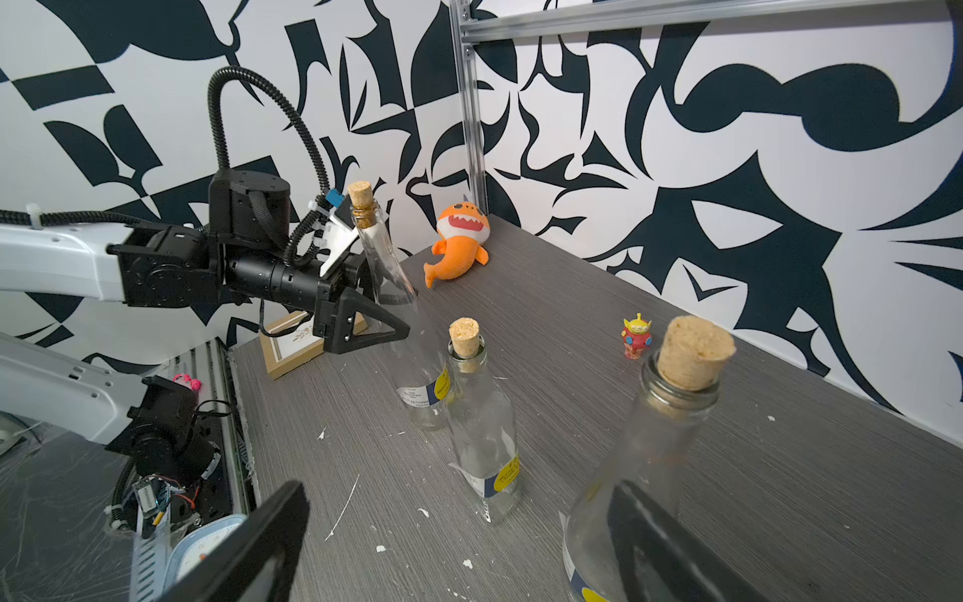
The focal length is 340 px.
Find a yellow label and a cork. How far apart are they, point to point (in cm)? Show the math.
Yellow label: at (506, 475), depth ~ 33.8 cm
Cork: at (697, 352), depth ~ 12.3 cm
Offset in the image plane ~ 15.0 cm
Depth offset = 33.8 - 12.3 = 21.5 cm
Distance = sqrt(offset in the image plane**2 + depth offset**2) = sqrt(15.0**2 + 21.5**2) = 26.2 cm
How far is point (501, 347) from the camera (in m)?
0.597
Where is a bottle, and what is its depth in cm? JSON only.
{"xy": [643, 465], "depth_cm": 16.6}
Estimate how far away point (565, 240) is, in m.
0.790
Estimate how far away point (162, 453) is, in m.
0.424
